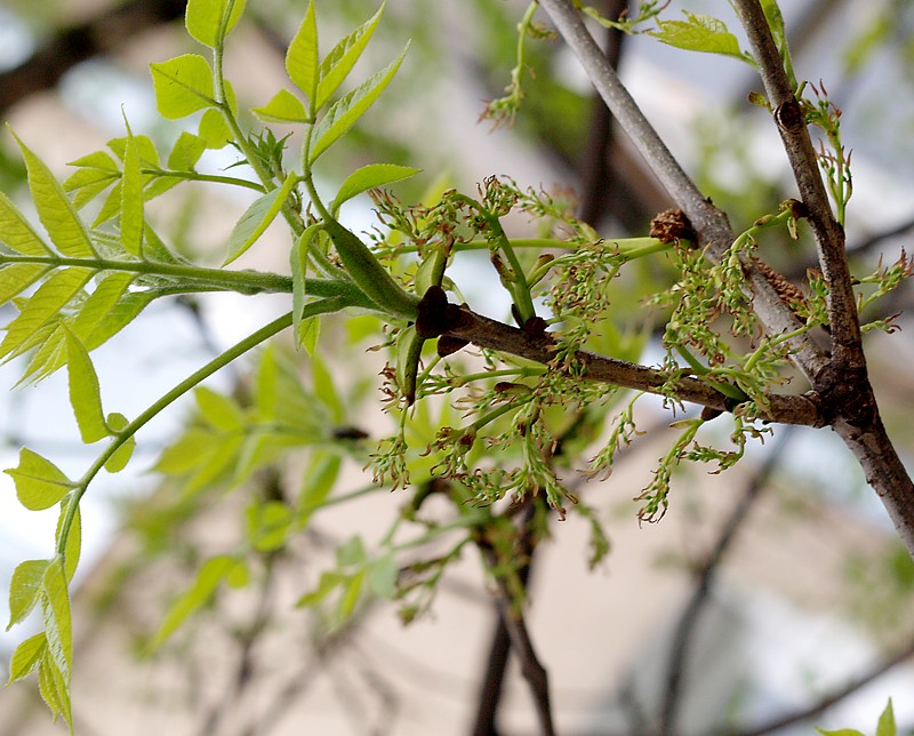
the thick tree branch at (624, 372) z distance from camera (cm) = 27.0
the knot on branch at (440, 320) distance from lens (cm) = 25.9
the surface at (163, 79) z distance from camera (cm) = 27.9
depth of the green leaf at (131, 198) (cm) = 25.4
